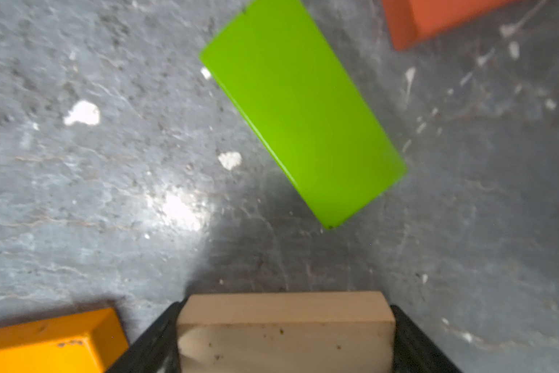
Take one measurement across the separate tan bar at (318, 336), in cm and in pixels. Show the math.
True span ≈ 7.3 cm
Endpoints: (178, 339), (394, 335)
Apparent span = √((394 - 178)² + (339 - 335)²) = 216 px
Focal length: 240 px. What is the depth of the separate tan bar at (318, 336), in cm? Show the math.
Distance = focal length · true span / apparent span = 240 · 7.3 / 216 = 8.1 cm
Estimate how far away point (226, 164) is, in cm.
8.6
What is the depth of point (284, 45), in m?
0.064
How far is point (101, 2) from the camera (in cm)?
7.6
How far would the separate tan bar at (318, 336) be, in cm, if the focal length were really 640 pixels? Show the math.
Distance = focal length · true span / apparent span = 640 · 7.3 / 216 = 21.6 cm
